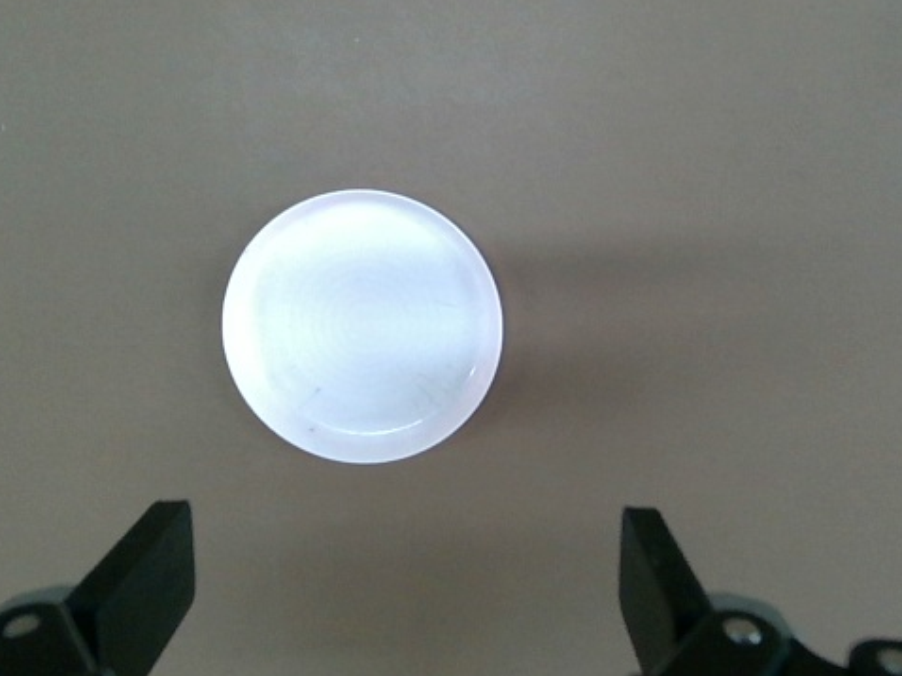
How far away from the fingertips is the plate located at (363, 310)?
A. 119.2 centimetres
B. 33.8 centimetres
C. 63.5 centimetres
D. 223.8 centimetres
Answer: B.
